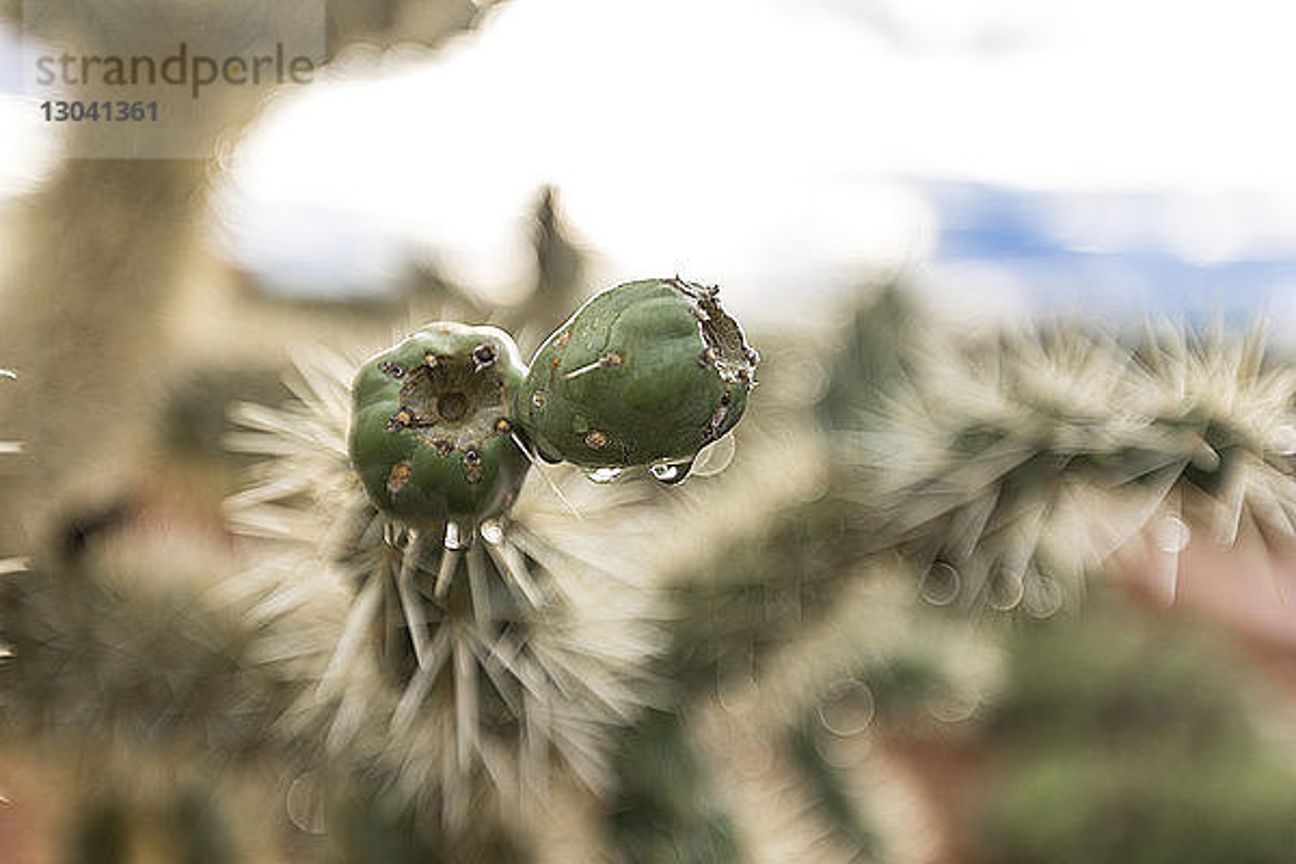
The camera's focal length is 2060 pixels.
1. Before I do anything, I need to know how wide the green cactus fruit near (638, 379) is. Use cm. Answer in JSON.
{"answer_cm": 2.6}
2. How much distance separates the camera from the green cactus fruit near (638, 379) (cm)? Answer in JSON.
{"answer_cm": 26.7}
